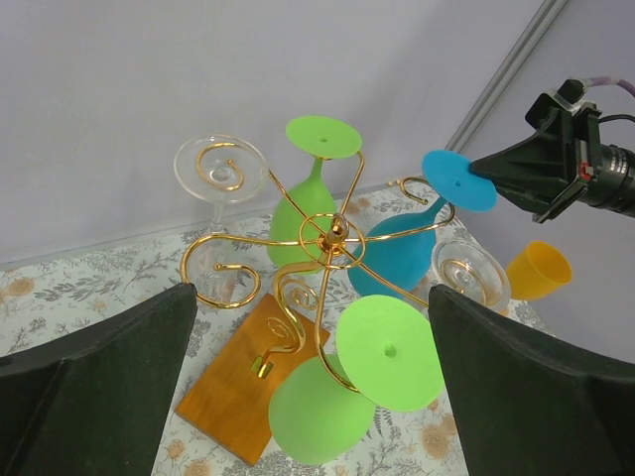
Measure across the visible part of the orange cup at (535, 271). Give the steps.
Physical size ≈ 8.0 cm
Endpoints: (523, 250), (548, 294)
Apparent size = √((548 - 523)² + (294 - 250)²) = 51 px
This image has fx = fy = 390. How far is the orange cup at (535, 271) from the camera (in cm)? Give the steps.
Distance = focal length · physical size / apparent size = 390 · 8.0 / 51 = 61.2 cm
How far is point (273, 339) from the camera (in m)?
0.567
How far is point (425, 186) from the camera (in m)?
0.935
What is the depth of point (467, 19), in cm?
61.4
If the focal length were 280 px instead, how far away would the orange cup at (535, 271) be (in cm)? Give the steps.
Distance = focal length · physical size / apparent size = 280 · 8.0 / 51 = 43.9 cm
